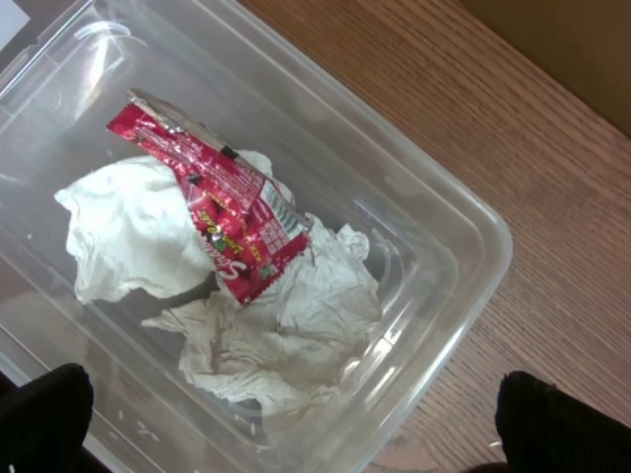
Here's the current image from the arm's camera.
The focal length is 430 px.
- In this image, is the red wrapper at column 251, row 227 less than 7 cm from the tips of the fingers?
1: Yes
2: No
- 2
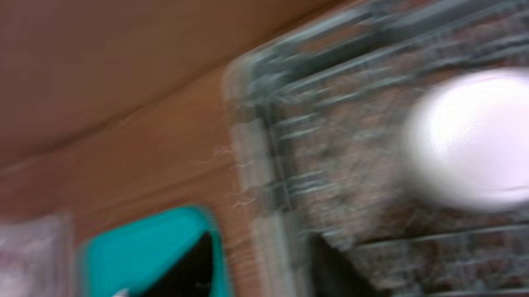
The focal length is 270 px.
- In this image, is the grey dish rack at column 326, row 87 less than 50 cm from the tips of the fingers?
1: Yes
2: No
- 1
